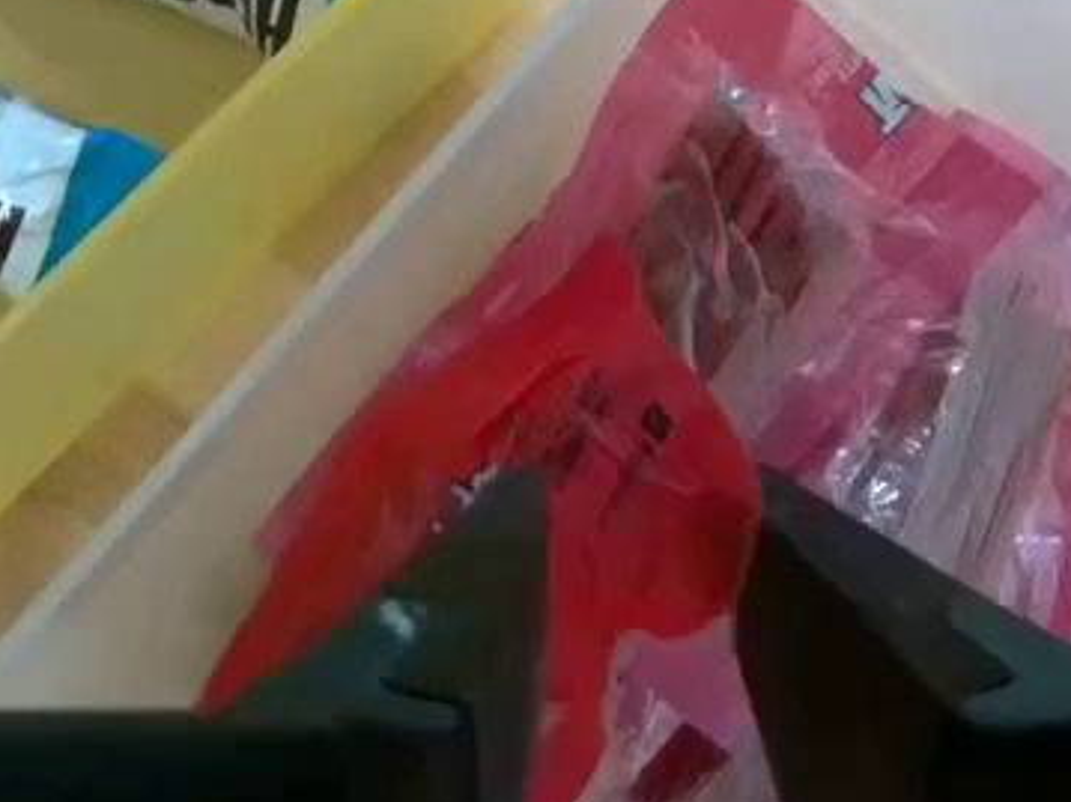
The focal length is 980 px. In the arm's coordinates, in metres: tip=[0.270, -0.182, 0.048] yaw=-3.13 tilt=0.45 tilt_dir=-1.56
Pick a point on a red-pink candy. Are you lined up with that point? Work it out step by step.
Red-pink candy: at (616, 457)
Where the gripper would land: (655, 515)
Offset right in the image: about -0.005 m
Offset up in the image: about 0.006 m
Image right, in the arm's axes = (cos(yaw), sin(yaw)) = (cos(-3.13), sin(-3.13)) = (-1.000, -0.012)
Image up, in the arm's axes = (-sin(yaw), cos(yaw)) = (0.012, -1.000)
Move = offset right * image right + offset up * image up = -0.005 * (-1.000, -0.012) + 0.006 * (0.012, -1.000) = (0.005, -0.006) m
New position = tip + move = (0.270, -0.182) + (0.005, -0.006) = (0.275, -0.188) m
Length of the move = sqrt(0.005^2 + (-0.006)^2) = 0.008 m
Lined up (within 0.02 m)? 0.008 < 0.02, so yes
